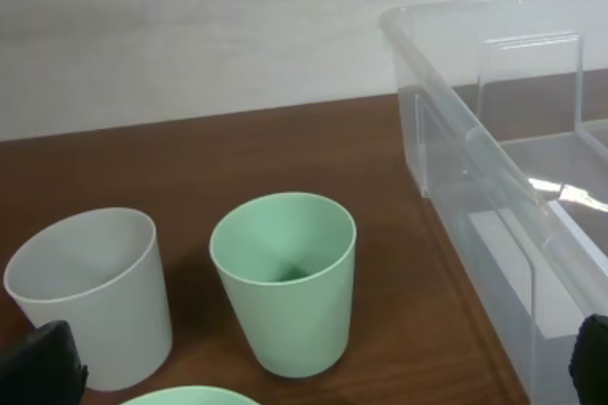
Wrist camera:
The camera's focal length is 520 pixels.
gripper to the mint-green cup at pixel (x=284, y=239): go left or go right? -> left
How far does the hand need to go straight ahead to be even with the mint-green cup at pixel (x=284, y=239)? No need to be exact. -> ~19 cm
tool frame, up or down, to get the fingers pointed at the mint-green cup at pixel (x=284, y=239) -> down
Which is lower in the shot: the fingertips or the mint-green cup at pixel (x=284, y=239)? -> the fingertips
